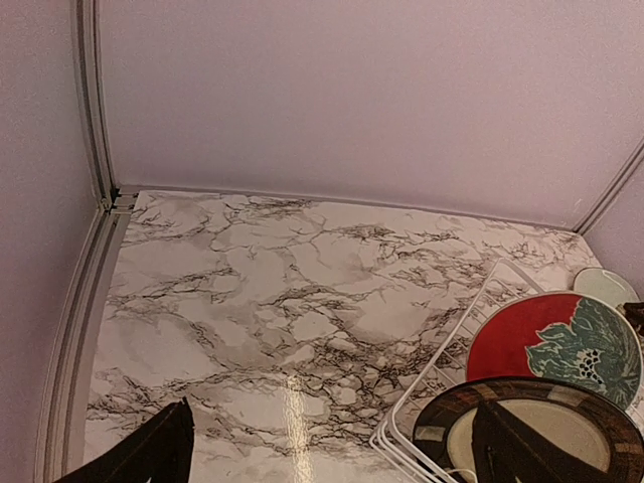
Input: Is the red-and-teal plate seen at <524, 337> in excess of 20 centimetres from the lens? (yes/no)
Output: Yes
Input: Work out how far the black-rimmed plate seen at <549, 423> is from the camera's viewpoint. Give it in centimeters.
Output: Roughly 20.4 centimetres
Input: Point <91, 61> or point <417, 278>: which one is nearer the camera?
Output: Point <91, 61>
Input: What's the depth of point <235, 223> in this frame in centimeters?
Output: Roughly 50.2 centimetres
